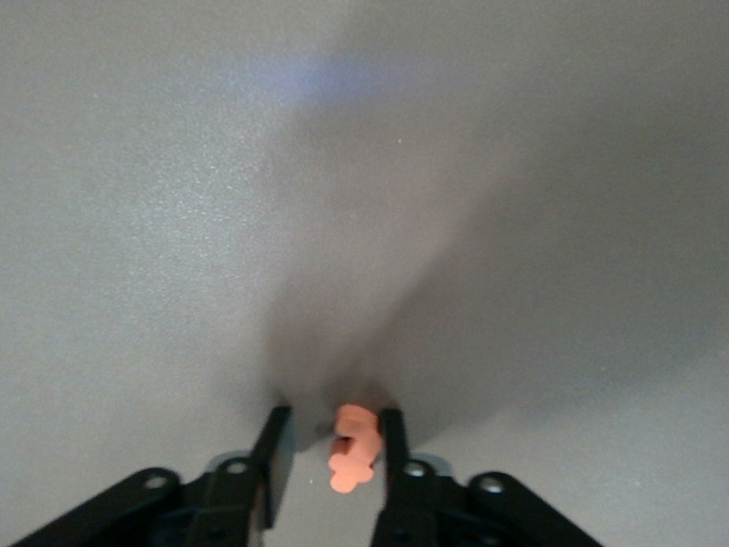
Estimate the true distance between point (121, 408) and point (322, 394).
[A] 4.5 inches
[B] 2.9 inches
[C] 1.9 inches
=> B
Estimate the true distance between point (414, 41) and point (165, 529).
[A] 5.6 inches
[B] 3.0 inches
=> A
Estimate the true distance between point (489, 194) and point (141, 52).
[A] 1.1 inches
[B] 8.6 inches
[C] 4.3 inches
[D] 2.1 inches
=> C
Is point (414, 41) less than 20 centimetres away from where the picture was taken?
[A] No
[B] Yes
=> B
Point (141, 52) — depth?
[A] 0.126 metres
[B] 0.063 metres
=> A
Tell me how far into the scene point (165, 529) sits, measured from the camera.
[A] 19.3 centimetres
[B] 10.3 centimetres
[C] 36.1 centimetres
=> B
